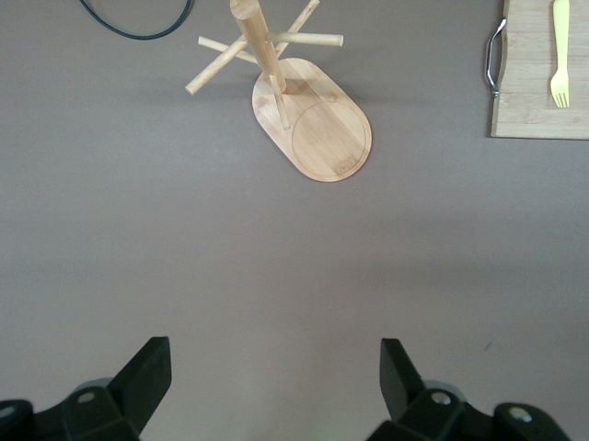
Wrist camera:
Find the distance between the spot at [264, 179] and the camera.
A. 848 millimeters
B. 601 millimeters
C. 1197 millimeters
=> B.
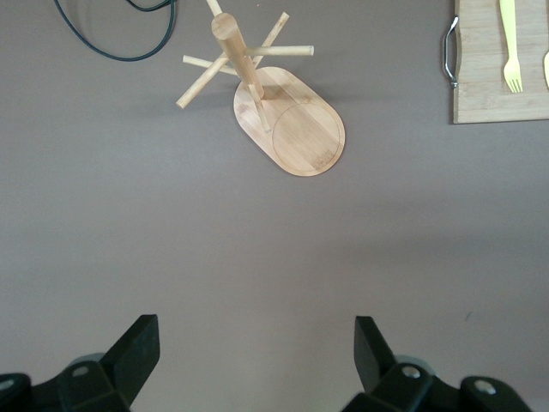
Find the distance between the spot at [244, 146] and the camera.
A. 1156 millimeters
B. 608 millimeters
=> B.
